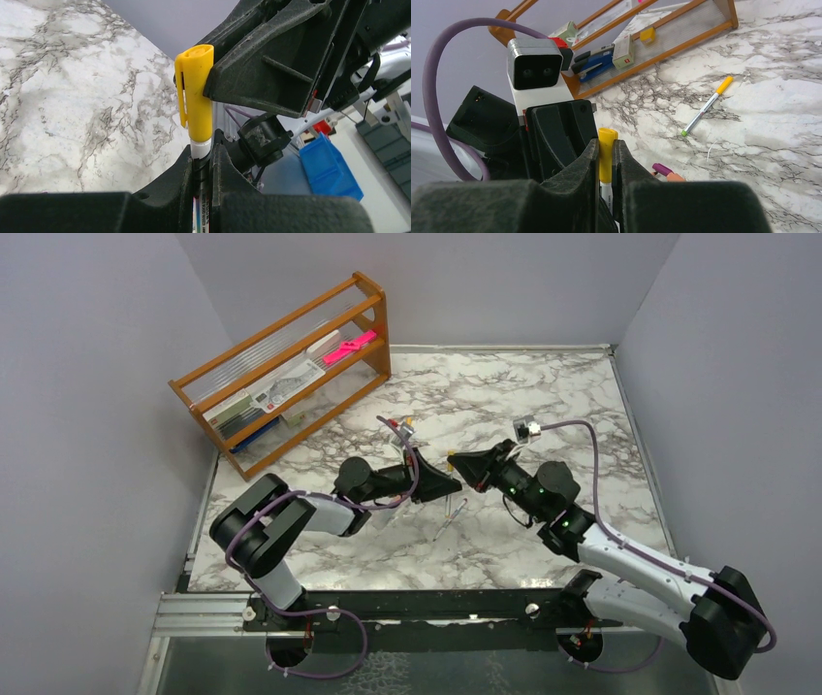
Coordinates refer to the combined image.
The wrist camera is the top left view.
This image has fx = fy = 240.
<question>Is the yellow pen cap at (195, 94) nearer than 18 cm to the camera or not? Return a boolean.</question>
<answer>True</answer>
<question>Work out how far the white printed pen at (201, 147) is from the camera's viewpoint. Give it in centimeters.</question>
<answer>11.0 cm</answer>
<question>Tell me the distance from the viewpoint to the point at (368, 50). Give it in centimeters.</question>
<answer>20.7 cm</answer>
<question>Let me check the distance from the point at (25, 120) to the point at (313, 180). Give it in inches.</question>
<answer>31.1 in</answer>
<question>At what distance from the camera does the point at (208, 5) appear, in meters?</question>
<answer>0.604 m</answer>
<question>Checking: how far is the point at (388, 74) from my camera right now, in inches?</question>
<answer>14.9 in</answer>
